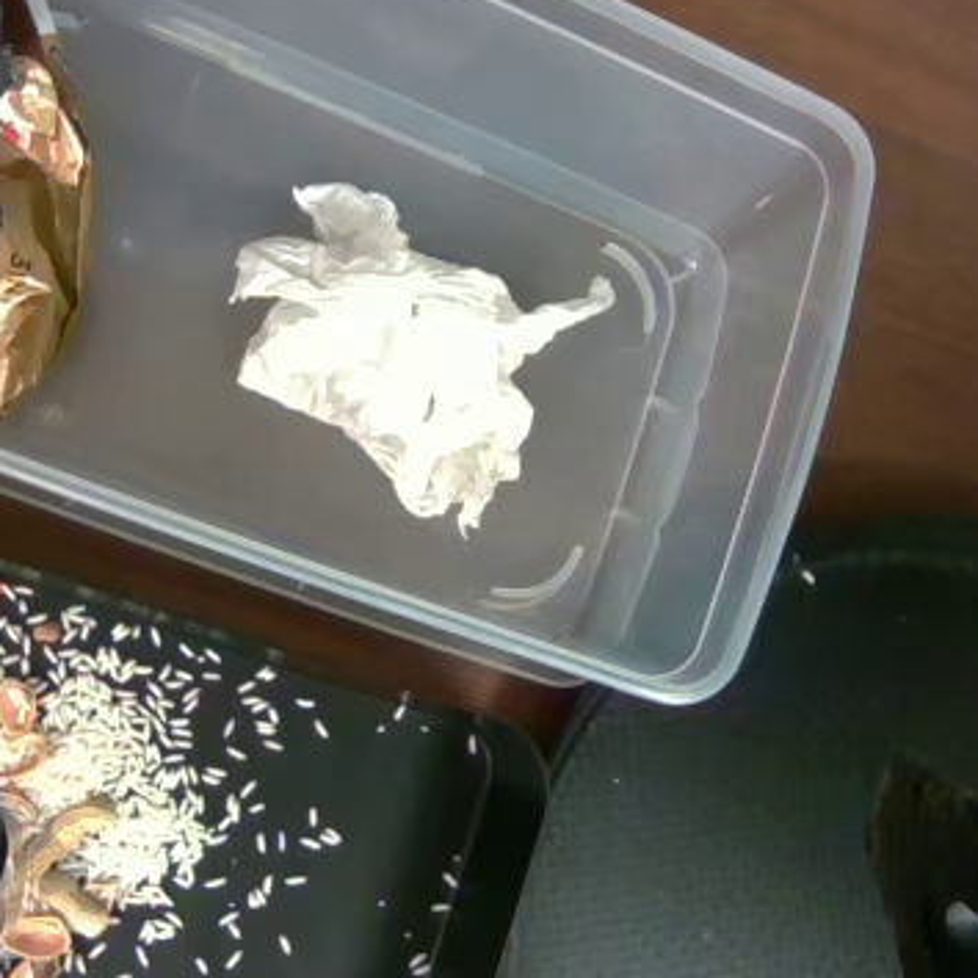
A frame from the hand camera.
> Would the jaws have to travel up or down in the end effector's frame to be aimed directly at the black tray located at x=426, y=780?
Down
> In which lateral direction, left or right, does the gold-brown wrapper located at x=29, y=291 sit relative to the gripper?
Left
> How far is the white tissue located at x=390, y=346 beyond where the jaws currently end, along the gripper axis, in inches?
Roughly 8.5 in
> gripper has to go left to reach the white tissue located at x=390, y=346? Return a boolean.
True
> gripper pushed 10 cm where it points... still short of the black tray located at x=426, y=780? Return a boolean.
True
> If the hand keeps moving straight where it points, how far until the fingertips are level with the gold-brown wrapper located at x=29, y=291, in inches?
Roughly 8.5 in
